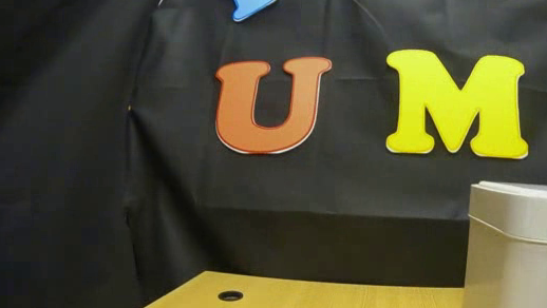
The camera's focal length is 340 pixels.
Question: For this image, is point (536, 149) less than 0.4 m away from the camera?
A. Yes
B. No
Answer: B

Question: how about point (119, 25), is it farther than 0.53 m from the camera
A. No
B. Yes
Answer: B

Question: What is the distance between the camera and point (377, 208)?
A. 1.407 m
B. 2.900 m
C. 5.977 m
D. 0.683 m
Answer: D

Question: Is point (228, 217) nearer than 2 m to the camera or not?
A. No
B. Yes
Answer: B

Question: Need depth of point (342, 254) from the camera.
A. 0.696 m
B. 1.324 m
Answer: A

